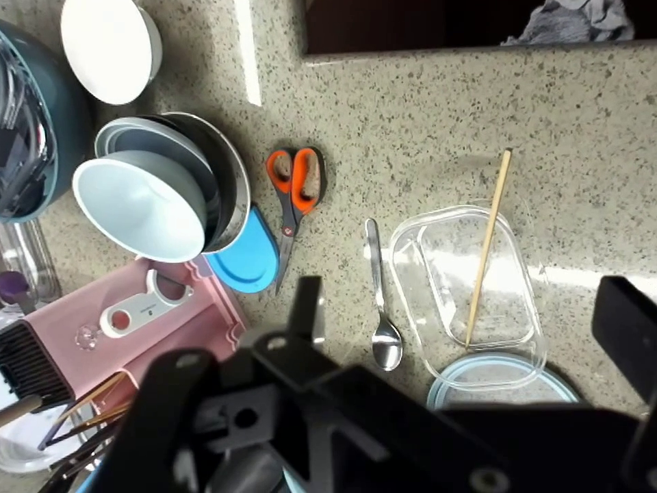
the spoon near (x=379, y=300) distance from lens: 60 centimetres
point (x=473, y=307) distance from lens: 51 centimetres
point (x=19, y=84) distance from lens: 59 centimetres
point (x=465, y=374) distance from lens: 58 centimetres
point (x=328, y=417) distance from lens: 9 centimetres
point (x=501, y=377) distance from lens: 56 centimetres
